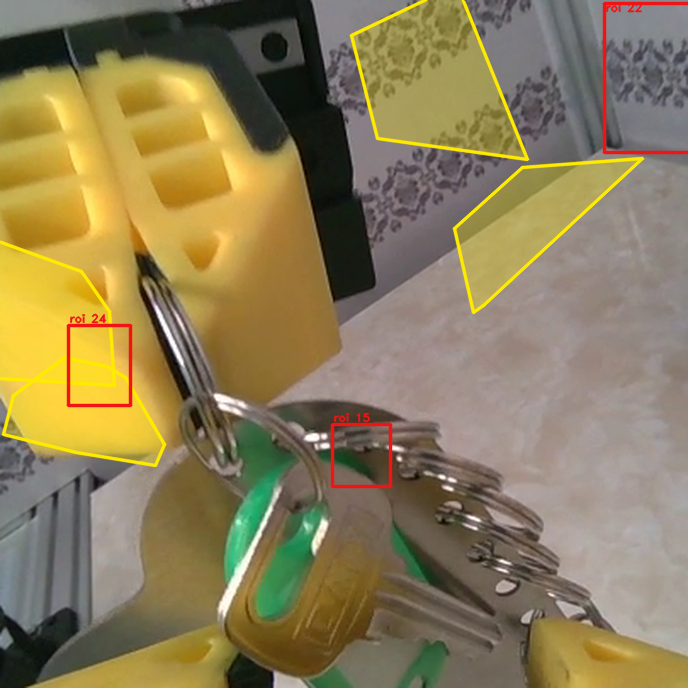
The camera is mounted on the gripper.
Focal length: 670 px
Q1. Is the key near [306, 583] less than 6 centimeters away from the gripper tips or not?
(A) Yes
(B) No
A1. A

